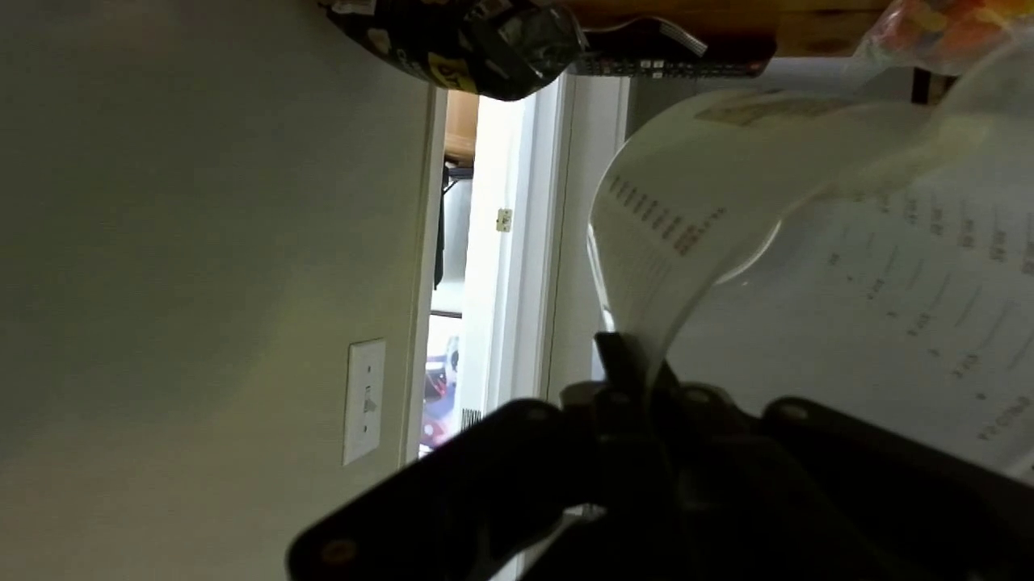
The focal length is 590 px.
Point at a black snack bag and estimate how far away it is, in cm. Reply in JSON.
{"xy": [489, 47], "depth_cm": 38.7}
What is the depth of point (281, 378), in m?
0.44
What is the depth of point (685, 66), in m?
0.47
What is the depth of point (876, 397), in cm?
19.5
